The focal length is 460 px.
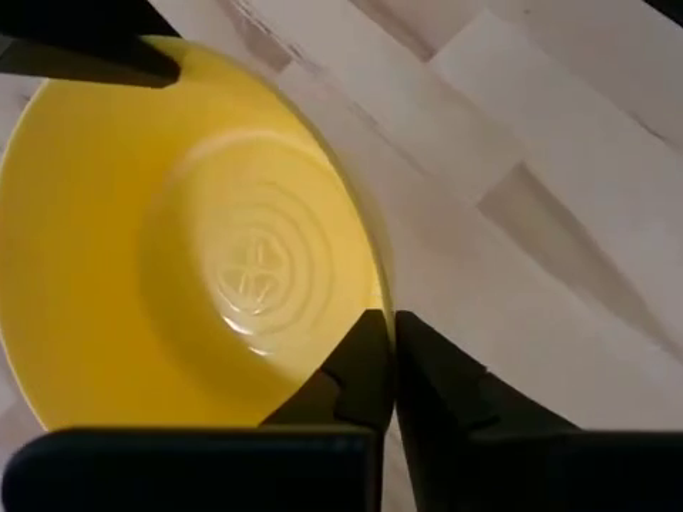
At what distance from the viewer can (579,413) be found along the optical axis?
0.653 ft

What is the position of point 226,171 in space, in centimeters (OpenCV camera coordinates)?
(-3.4, -2.5, 13.9)

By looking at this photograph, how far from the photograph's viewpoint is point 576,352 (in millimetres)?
204

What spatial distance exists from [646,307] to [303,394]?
0.643ft

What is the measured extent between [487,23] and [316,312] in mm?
193

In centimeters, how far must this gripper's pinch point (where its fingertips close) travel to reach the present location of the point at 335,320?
2.9

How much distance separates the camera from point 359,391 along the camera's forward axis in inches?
2.63

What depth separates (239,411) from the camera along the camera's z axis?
14.0cm

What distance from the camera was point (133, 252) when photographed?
150 mm

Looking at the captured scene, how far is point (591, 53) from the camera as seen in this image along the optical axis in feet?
0.747

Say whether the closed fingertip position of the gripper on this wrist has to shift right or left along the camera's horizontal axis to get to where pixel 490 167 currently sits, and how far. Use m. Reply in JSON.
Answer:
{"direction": "right", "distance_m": 0.062}

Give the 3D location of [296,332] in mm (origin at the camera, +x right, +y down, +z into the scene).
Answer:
(-14, 23, 139)

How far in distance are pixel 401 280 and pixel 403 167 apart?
0.058 m

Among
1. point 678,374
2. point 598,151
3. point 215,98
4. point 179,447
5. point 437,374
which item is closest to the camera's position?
point 179,447

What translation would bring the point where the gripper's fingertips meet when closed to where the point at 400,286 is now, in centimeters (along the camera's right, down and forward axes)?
(1.7, -0.5, 11.5)

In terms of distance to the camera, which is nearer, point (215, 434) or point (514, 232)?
point (215, 434)

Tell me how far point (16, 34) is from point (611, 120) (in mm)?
234

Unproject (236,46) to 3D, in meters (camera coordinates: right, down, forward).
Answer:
(-0.060, -0.121, 0.267)

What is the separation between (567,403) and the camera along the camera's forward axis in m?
0.201

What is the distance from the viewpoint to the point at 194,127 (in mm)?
131

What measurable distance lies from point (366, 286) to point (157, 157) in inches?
2.85

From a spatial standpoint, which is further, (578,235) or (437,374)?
(578,235)

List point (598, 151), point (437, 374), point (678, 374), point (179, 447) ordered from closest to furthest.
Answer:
point (179, 447) → point (437, 374) → point (678, 374) → point (598, 151)

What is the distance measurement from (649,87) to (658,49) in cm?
2.1

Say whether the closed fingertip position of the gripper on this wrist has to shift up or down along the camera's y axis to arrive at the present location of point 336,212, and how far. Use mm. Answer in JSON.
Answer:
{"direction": "up", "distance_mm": 32}

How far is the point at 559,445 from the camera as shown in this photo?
0.038 metres

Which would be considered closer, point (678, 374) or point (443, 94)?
point (678, 374)
